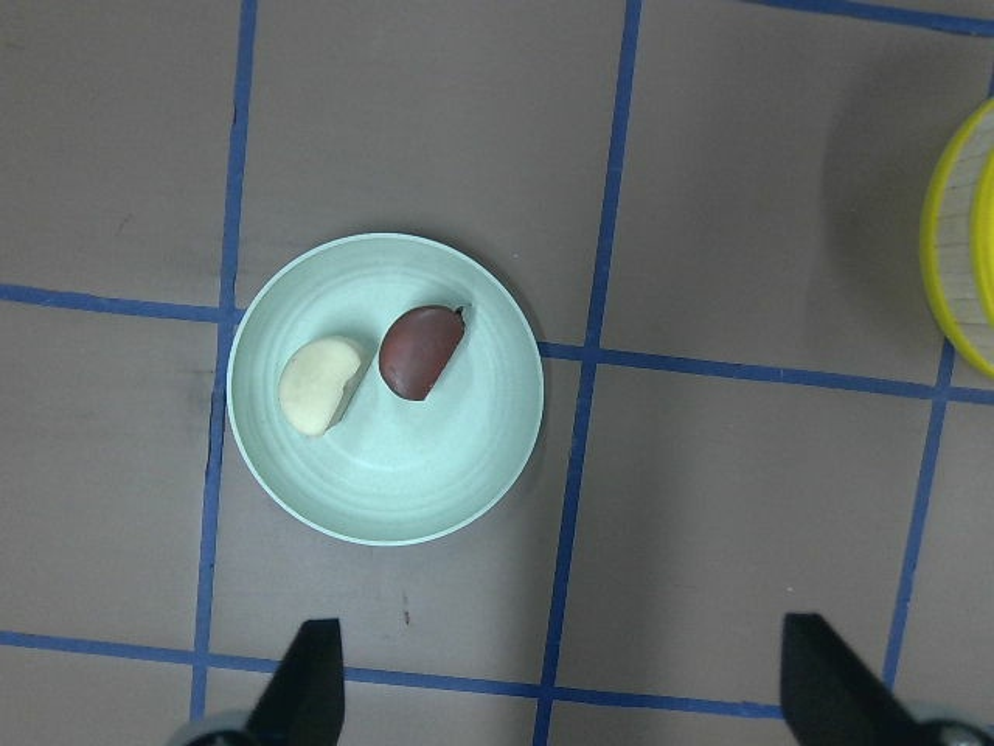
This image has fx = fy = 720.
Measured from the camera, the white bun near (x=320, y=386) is 44 centimetres away.
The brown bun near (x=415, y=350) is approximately 4 centimetres in width.
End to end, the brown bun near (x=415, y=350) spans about 6 centimetres.
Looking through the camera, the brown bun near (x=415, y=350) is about 44 centimetres away.
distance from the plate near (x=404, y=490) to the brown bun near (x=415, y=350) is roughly 10 centimetres
